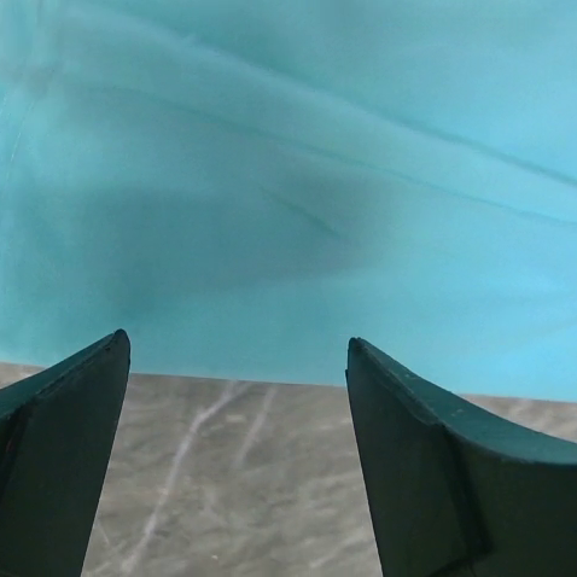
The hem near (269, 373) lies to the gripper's right.
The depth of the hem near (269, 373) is 212 mm.
